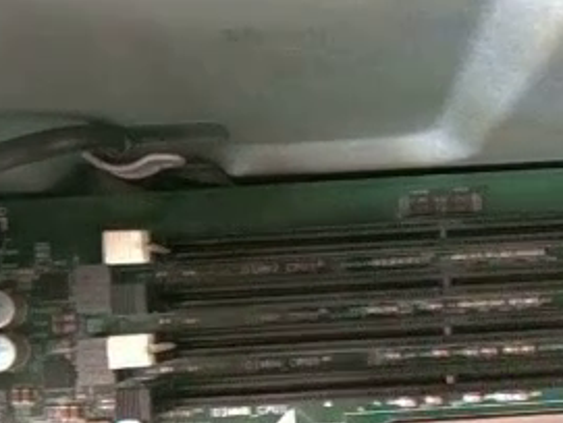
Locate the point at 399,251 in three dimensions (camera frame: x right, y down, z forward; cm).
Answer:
(2.5, 0.9, 17.4)

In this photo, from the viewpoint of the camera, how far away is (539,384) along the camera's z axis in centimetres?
16.8

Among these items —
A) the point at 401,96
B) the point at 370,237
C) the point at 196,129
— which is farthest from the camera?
the point at 370,237

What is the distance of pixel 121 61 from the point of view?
113 mm

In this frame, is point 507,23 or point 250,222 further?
point 250,222

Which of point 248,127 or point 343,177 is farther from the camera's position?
point 343,177

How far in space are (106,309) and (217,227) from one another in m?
0.029

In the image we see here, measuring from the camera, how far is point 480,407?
0.170m

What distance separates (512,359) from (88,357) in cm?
9.0

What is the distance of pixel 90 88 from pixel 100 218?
6.2 centimetres

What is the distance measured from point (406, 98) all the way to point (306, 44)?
3.2 cm

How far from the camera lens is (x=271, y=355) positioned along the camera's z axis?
0.174 meters

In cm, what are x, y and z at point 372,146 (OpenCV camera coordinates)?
(1.9, -1.3, 16.9)

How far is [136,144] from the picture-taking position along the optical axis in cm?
16.0

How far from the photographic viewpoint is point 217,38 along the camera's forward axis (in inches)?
4.17

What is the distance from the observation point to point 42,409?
0.592 feet

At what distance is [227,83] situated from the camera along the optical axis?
12.7cm

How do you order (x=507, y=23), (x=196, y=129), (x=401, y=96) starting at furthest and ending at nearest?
1. (x=196, y=129)
2. (x=401, y=96)
3. (x=507, y=23)

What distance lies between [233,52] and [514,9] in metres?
0.037

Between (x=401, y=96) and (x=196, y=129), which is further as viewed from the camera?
(x=196, y=129)

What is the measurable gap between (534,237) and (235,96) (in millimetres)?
76

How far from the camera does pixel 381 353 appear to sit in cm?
17.2

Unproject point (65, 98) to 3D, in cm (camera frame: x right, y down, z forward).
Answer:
(-3.2, -1.7, 13.0)
